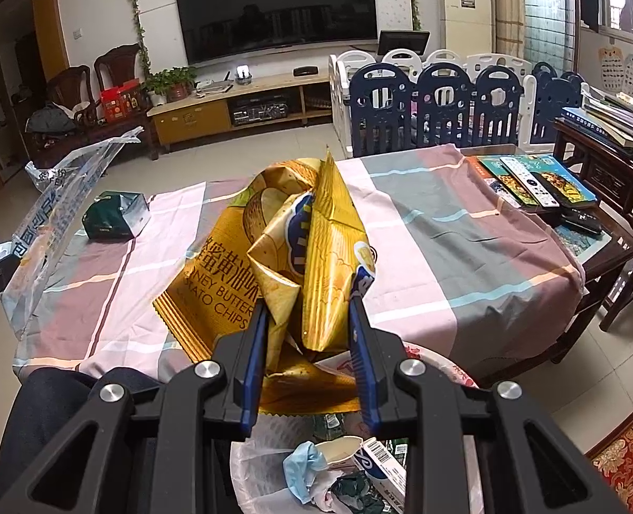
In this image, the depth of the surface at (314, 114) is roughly 94.4in.
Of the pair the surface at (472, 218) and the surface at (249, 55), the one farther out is the surface at (249, 55).
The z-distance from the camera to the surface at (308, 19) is 86.1in.
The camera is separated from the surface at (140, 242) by 24.7in.
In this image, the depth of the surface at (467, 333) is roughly 16.5in.
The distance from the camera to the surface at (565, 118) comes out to 30.1in.
